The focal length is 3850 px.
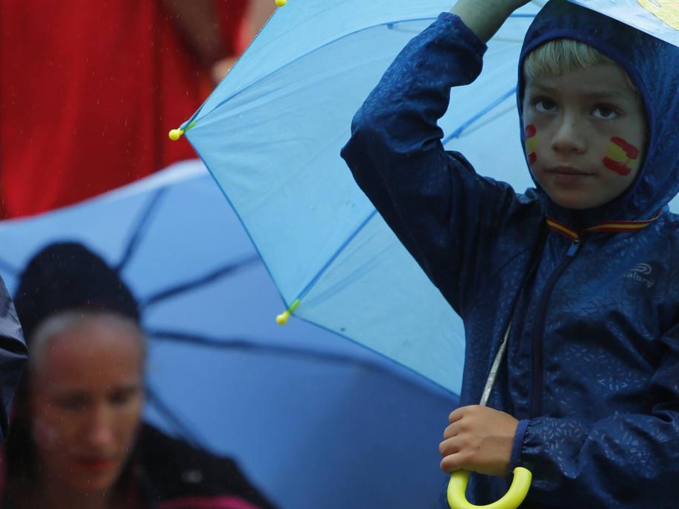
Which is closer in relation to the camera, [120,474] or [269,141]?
[269,141]

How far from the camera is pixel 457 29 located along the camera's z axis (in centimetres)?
528

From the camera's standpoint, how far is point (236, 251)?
28.4 feet

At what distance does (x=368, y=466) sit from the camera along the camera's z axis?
828 cm

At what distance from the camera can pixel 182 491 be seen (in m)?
8.14

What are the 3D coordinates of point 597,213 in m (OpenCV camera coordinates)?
(0.34, -0.06, 5.15)

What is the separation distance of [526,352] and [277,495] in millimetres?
3138

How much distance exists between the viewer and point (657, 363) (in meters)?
5.06

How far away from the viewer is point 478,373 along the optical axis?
5253 mm

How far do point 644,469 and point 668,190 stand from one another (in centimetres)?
49

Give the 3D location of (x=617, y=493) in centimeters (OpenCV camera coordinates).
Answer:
(35, 30, 487)

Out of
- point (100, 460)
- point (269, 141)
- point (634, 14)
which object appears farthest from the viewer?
point (100, 460)

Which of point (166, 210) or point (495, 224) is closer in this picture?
point (495, 224)

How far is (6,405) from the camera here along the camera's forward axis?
206 inches

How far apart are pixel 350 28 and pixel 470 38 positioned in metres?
0.30

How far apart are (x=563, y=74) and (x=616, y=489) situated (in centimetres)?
57

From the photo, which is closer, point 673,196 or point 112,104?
point 673,196

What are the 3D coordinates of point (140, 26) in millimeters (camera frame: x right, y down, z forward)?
(-481, -551, 9289)

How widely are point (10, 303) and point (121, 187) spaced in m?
4.12

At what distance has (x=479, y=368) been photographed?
17.2 ft

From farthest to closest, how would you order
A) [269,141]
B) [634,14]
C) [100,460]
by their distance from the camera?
[100,460] → [269,141] → [634,14]

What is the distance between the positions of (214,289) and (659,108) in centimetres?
363

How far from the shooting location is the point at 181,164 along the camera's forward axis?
9.26 metres
